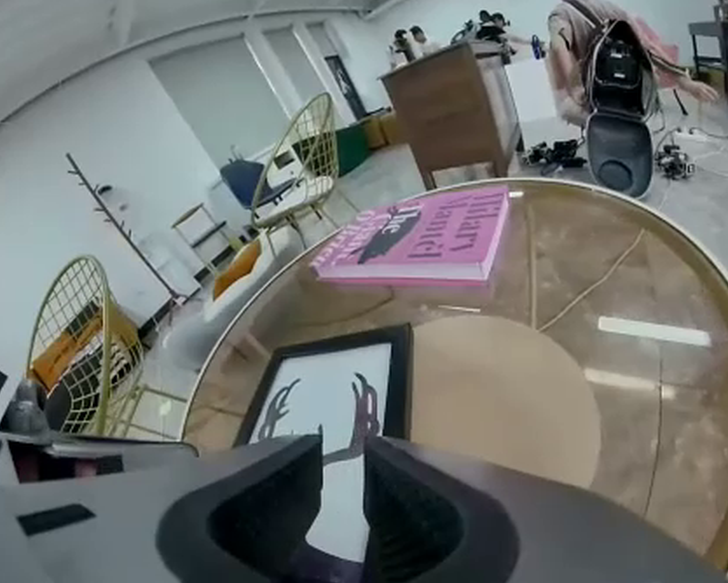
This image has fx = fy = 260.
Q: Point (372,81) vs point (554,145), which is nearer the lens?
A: point (554,145)
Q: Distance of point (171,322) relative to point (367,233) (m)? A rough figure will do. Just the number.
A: 2.5
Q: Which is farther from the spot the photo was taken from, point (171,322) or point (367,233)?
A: point (171,322)
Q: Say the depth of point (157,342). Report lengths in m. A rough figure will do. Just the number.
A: 1.9
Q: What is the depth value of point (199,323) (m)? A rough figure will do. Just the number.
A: 0.9
